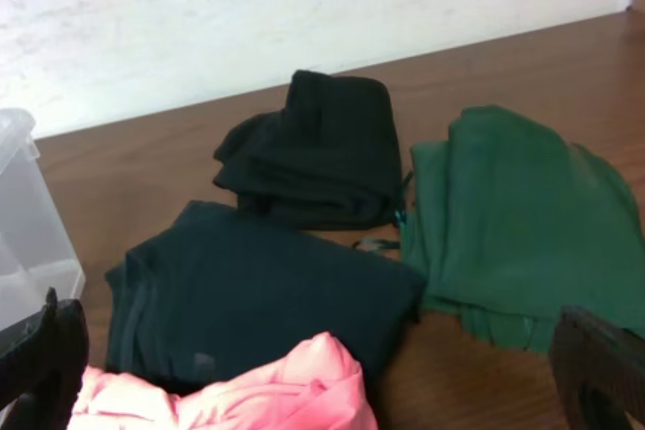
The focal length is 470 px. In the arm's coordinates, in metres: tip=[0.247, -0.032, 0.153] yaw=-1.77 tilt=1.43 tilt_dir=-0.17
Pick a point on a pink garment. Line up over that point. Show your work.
Pink garment: at (300, 394)
Where the gripper would land: below the image
Error right in the image ~ -0.031 m
Error up in the image ~ 0.060 m
Image right, in the arm's axes = (cos(yaw), sin(yaw)) = (cos(-1.77), sin(-1.77)) = (-0.198, -0.980)
Image up, in the arm's axes = (-sin(yaw), cos(yaw)) = (0.980, -0.198)
Move = error right * image right + error up * image up = -0.031 * (-0.198, -0.980) + 0.060 * (0.980, -0.198) = (0.065, 0.019) m
Goal = tip + move = (0.247, -0.032) + (0.065, 0.019) = (0.312, -0.013) m
Distance to move = sqrt(0.065**2 + 0.019**2) = 0.068 m
Lined up before the move (within 0.02 m)? 0.068 >= 0.02, so no
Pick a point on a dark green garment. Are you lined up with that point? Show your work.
Dark green garment: at (523, 242)
Where the gripper would land: below the image
Error right in the image ~ 0.092 m
Error up in the image ~ 0.139 m
Image right, in the arm's axes = (cos(yaw), sin(yaw)) = (cos(-1.77), sin(-1.77)) = (-0.198, -0.980)
Image up, in the arm's axes = (-sin(yaw), cos(yaw)) = (0.980, -0.198)
Move = error right * image right + error up * image up = 0.092 * (-0.198, -0.980) + 0.139 * (0.980, -0.198) = (0.118, -0.118) m
Goal = tip + move = (0.247, -0.032) + (0.118, -0.118) = (0.365, -0.150) m
Distance to move = sqrt(0.118**2 + (-0.118)**2) = 0.167 m
Lined up (within 0.02 m)? 0.167 >= 0.02, so no
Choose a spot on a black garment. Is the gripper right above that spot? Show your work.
Black garment: at (310, 155)
Where the gripper would land: below the image
Error right in the image ~ -0.028 m
Error up in the image ~ 0.244 m
Image right, in the arm's axes = (cos(yaw), sin(yaw)) = (cos(-1.77), sin(-1.77)) = (-0.198, -0.980)
Image up, in the arm's axes = (-sin(yaw), cos(yaw)) = (0.980, -0.198)
Move = error right * image right + error up * image up = -0.028 * (-0.198, -0.980) + 0.244 * (0.980, -0.198) = (0.245, -0.021) m
Goal = tip + move = (0.247, -0.032) + (0.245, -0.021) = (0.492, -0.053) m
Distance to move = sqrt(0.245**2 + (-0.021)**2) = 0.246 m
Lined up (within 0.02 m)? 0.246 >= 0.02, so no
